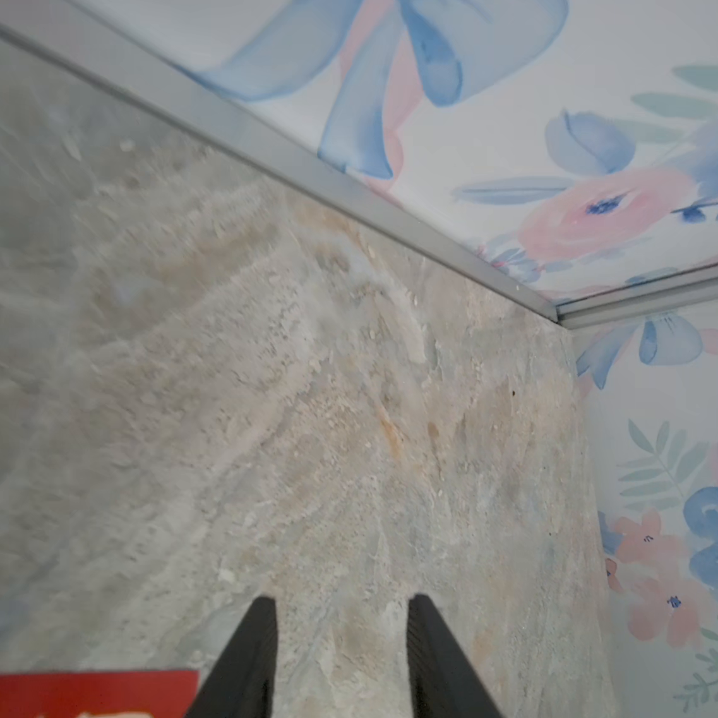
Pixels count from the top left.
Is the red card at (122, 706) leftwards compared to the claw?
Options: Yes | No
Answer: Yes
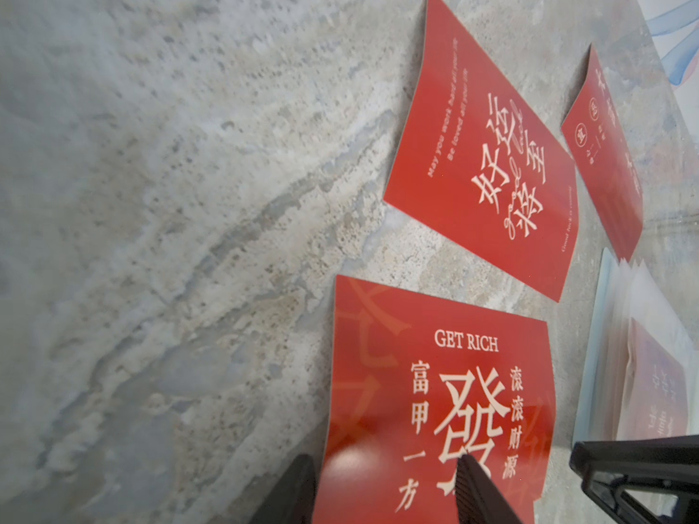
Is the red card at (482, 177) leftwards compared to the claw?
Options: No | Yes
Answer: No
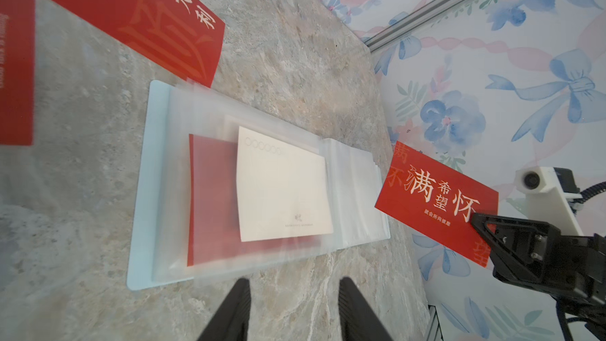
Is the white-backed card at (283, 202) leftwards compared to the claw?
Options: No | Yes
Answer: Yes
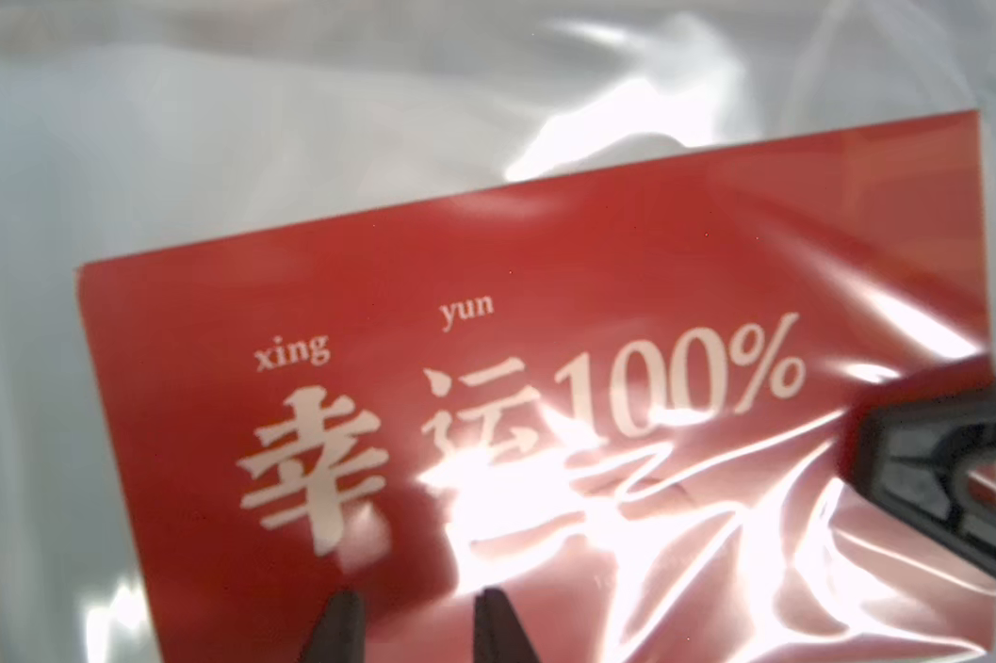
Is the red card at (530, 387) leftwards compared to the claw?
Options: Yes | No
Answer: No
